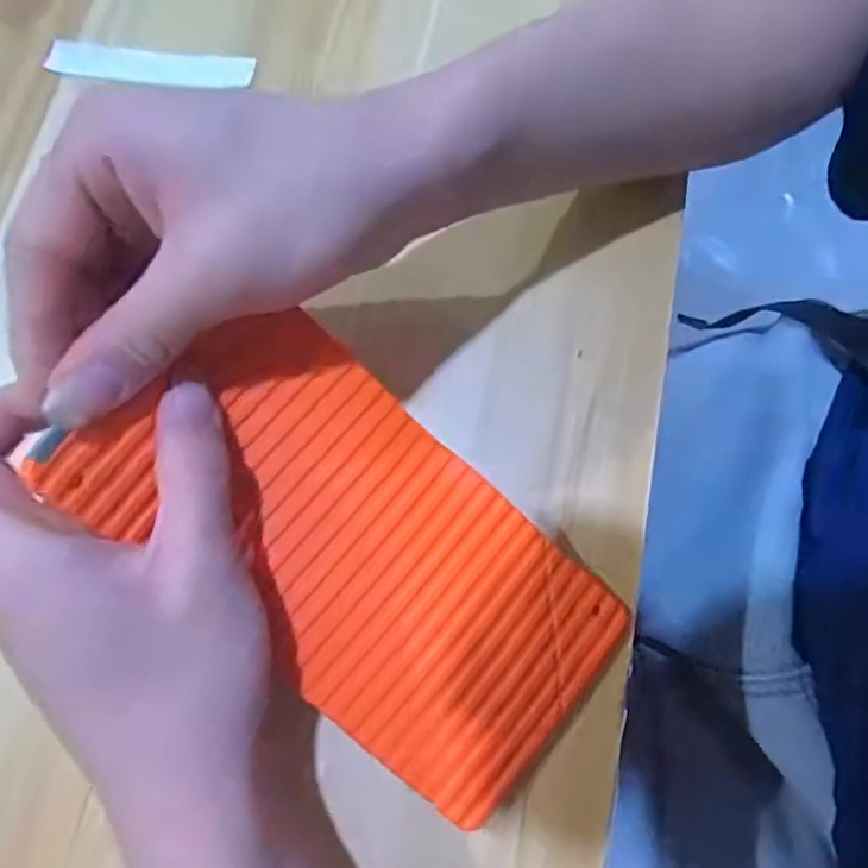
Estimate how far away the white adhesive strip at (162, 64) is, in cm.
32.8
